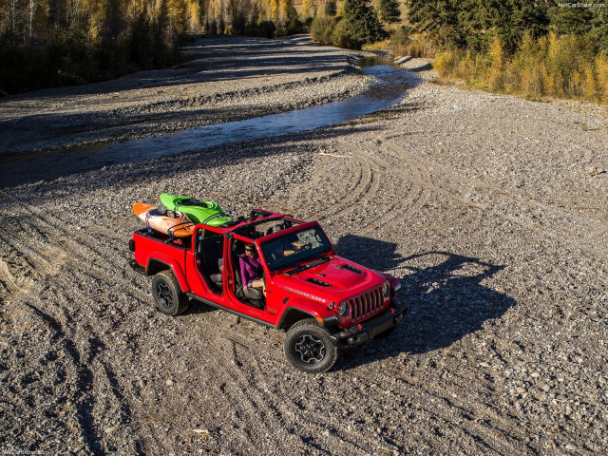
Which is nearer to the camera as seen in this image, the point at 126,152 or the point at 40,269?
the point at 40,269

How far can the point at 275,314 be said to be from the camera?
8.54 meters

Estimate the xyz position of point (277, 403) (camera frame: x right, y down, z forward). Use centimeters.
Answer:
(-36, 243, 767)

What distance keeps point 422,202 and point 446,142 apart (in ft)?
26.5

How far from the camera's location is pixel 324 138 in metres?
25.8

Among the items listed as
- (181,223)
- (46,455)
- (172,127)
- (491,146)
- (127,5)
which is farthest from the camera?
(127,5)

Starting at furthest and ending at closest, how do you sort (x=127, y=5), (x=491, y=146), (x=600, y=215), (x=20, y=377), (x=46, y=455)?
(x=127, y=5) > (x=491, y=146) > (x=600, y=215) > (x=20, y=377) > (x=46, y=455)

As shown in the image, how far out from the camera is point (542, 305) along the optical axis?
402 inches

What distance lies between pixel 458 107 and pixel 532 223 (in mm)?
19224

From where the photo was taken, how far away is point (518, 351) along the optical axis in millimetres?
8750

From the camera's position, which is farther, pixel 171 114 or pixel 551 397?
pixel 171 114

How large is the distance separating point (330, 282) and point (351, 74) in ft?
151

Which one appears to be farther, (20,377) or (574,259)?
(574,259)

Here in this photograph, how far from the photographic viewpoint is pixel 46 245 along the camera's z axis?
45.4ft

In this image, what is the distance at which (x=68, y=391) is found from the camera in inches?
314

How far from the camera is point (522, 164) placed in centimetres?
1969

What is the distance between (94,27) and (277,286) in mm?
46085

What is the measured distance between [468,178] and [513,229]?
189 inches

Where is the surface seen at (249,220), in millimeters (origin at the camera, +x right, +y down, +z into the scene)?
(-957, -125, 9703)

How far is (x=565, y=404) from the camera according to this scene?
7445 millimetres

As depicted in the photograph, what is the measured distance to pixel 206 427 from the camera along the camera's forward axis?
23.6ft

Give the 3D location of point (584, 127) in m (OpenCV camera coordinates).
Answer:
(12.69, -4.53, 25.05)

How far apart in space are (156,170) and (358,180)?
25.7 feet
